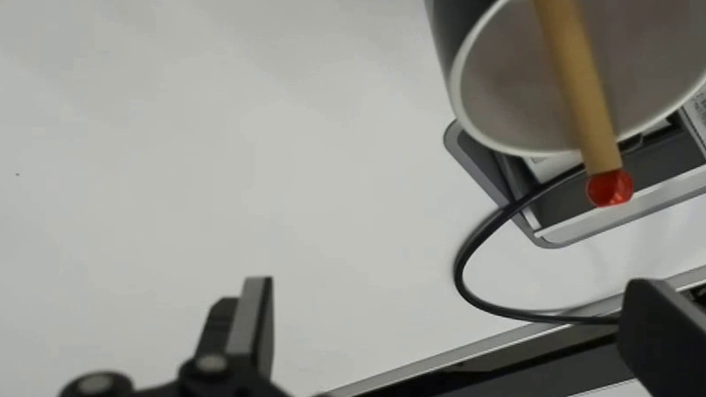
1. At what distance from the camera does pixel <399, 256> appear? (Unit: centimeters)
About 46.0cm
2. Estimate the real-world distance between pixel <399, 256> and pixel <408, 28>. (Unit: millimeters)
About 198mm
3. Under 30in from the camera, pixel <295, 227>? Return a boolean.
True
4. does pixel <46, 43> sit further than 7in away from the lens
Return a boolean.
True
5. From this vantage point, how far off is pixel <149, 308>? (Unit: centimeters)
About 49.2cm
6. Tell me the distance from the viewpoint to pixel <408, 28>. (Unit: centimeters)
About 30.2cm
